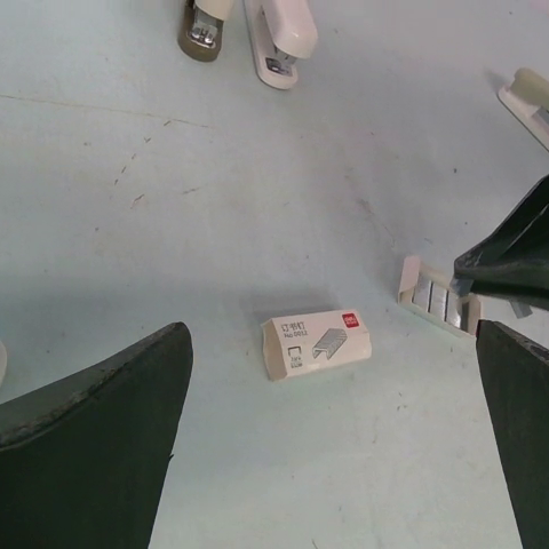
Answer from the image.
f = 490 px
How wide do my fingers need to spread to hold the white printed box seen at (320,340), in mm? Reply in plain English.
Side to side, the width of the white printed box seen at (320,340) is about 28 mm.

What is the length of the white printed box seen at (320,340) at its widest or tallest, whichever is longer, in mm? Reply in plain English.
The physical length of the white printed box seen at (320,340) comes to roughly 56 mm.

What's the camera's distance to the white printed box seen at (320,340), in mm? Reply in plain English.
The depth at the white printed box seen at (320,340) is 249 mm.

